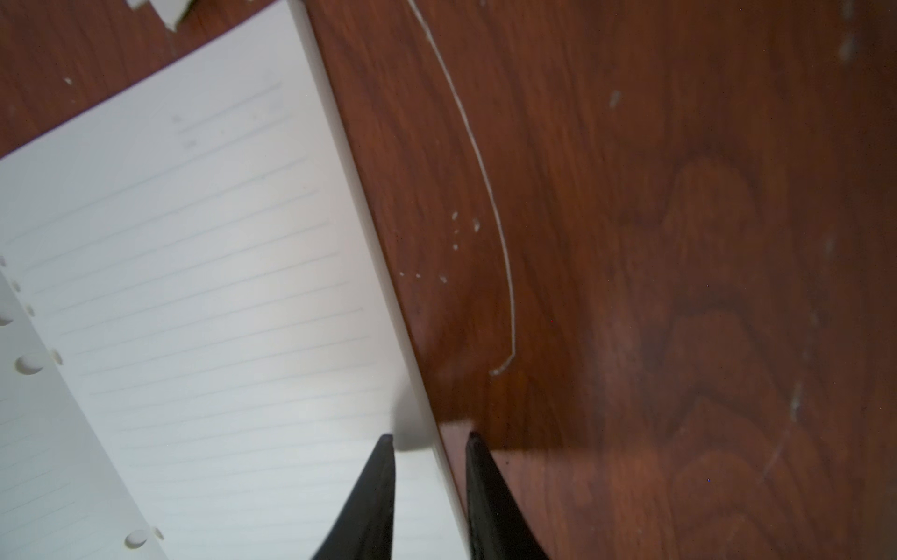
Prompt: State the up/down offset of the notebook from the gripper's pointing line in the end effector's frame. Give it in cm.
Response: 0.9 cm up

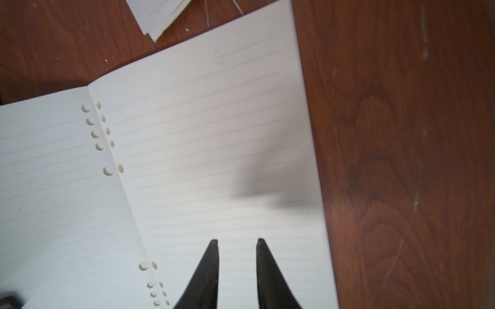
Prompt: State the up/down offset of the page at (205, 107) from the gripper's pointing line in the end effector's frame.
A) 6.2 cm up
B) 6.2 cm down
Response: A

